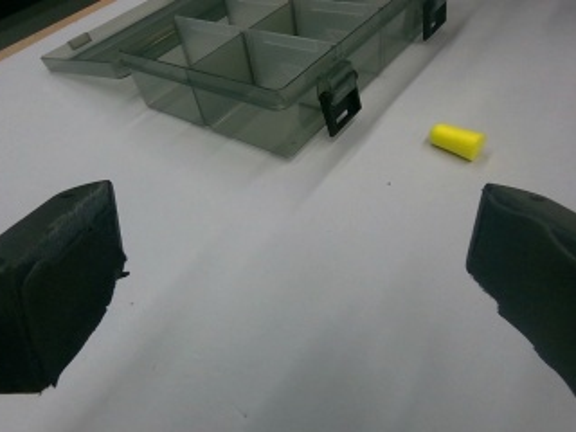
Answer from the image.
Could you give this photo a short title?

Open compartment box on a table

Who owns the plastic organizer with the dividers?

Can't tell from the photo.

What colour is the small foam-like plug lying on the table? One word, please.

Yellow

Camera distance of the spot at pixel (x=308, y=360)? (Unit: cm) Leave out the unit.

13.6

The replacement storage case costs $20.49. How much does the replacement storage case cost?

The replacement storage case costs $20.49.

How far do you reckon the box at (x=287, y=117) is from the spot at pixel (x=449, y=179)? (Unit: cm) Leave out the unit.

8.1

